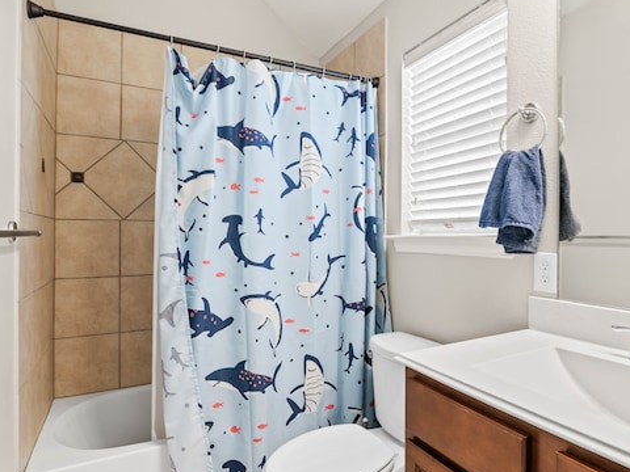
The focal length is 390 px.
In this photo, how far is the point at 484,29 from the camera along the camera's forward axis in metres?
1.48

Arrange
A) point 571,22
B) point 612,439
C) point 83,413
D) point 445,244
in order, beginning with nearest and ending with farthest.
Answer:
point 612,439 → point 571,22 → point 445,244 → point 83,413

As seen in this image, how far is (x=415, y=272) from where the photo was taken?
5.86 ft

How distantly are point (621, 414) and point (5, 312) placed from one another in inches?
64.0

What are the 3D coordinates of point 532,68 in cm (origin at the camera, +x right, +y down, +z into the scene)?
(71, -55, 127)

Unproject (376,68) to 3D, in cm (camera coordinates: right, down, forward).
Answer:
(33, -88, 207)

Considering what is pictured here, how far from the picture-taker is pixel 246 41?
8.14 ft

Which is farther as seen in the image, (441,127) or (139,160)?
(139,160)

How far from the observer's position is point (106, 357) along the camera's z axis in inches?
82.4

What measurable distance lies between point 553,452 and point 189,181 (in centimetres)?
142

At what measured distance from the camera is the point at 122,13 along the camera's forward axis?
2.18 meters

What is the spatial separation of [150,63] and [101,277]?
1.20m

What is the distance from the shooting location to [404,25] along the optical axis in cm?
186

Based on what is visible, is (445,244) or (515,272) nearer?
(515,272)

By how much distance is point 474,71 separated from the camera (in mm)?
1529

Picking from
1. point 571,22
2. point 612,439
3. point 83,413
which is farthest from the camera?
point 83,413

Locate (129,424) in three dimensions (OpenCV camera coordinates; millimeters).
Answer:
(-959, 978, 2046)

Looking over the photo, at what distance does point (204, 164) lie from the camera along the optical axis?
5.24 feet

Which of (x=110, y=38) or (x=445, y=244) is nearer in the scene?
(x=445, y=244)

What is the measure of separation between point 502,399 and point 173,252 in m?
1.22

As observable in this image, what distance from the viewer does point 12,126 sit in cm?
124

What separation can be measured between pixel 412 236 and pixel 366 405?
86 centimetres

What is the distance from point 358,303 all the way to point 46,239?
146cm
